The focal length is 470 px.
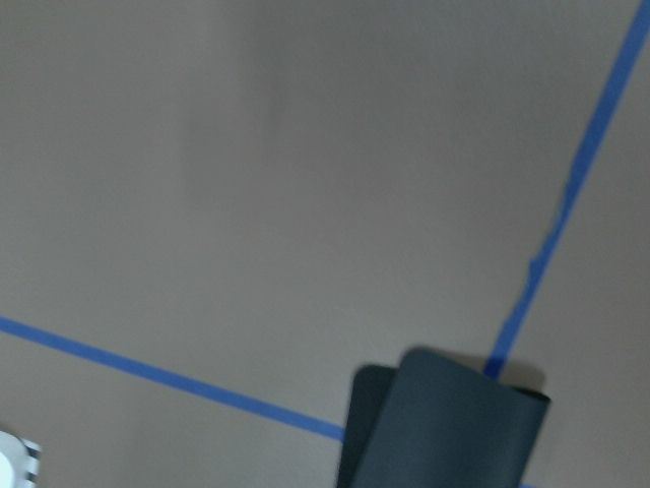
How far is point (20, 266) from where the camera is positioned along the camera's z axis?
0.966 ft

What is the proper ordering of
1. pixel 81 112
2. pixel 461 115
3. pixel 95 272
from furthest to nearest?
pixel 95 272
pixel 81 112
pixel 461 115

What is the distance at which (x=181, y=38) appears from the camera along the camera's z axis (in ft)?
0.834

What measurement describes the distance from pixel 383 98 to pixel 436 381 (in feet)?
0.537

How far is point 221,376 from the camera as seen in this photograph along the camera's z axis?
29.5cm

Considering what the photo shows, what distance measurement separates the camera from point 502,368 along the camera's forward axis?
27.5 centimetres

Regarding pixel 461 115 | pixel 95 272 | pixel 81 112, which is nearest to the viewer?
pixel 461 115

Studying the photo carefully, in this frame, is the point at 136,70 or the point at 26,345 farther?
the point at 26,345

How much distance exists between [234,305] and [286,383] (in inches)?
2.33

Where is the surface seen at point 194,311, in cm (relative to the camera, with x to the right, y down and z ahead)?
(-8.0, 4.3, 28.8)

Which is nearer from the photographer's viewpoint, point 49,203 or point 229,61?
point 229,61

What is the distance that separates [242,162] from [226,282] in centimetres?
7.2

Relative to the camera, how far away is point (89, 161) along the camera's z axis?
0.901 feet

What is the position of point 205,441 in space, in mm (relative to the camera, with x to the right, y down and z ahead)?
(-78, 130, 306)

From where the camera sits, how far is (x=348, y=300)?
0.276m

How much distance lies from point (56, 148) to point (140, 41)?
0.267 ft

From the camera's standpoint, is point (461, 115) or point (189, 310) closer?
point (461, 115)

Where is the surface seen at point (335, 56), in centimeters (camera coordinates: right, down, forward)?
(0.5, -9.8, 24.8)

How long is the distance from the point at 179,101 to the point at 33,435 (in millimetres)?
251

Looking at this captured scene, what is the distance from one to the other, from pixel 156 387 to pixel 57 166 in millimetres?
150

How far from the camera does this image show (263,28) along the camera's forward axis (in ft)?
0.816

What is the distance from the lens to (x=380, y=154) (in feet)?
0.841

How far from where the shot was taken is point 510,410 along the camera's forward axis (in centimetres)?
27.0
